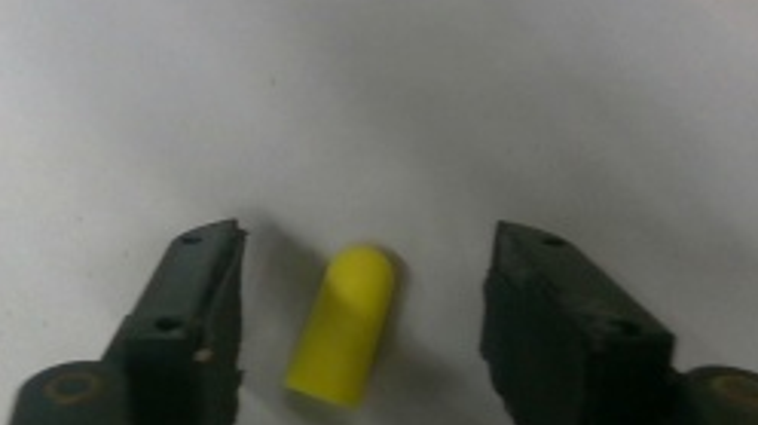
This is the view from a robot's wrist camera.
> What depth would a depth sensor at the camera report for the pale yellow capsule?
Somewhere near 10.0 centimeters.
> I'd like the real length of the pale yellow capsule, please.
It's about 2.4 centimeters long.
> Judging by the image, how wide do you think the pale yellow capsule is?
Best guess: 1.1 centimeters.
